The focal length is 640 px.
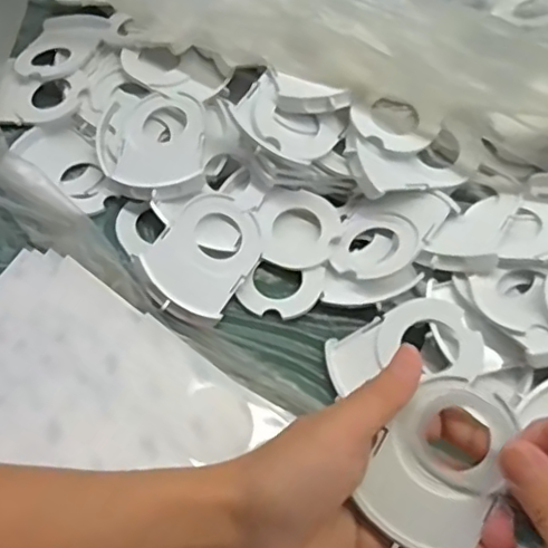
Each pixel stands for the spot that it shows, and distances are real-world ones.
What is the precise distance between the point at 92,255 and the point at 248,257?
93 millimetres

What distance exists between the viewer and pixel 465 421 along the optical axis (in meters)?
0.306

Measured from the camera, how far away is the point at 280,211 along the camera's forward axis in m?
0.404

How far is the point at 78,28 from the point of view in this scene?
0.457 meters

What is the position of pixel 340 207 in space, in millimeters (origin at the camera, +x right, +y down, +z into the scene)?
(41, -43, 416)

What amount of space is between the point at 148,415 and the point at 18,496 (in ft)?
0.282

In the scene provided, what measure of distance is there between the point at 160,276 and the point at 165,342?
0.038 meters

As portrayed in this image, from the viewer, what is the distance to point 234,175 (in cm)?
40.9

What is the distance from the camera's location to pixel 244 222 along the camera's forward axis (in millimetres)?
393

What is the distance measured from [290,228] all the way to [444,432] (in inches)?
6.05

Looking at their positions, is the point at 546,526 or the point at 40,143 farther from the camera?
the point at 40,143

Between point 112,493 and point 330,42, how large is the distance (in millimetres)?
283

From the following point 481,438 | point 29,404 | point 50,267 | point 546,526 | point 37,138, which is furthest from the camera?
point 37,138

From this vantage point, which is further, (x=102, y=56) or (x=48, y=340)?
(x=102, y=56)

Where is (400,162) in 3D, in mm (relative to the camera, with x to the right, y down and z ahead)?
(74, -68, 394)

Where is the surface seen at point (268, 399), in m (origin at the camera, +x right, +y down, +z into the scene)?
(-0.004, 0.067, 0.351)

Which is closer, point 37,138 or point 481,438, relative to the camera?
point 481,438

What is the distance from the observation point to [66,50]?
45.2cm

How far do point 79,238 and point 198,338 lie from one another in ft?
0.304

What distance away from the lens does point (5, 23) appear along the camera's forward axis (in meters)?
0.444

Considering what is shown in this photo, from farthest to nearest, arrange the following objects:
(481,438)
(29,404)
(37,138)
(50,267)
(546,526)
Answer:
(37,138)
(50,267)
(29,404)
(481,438)
(546,526)

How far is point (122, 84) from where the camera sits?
1.430 ft

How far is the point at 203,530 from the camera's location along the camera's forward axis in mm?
272
